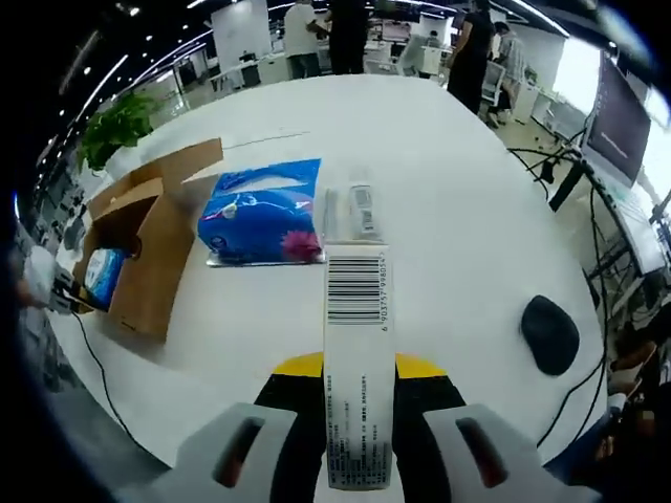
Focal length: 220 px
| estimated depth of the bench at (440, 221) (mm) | 253 |
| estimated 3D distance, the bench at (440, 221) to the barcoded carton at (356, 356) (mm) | 222 |
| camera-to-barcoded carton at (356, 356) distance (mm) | 74 |
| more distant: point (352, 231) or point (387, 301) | point (352, 231) |
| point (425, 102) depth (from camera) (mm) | 496 |
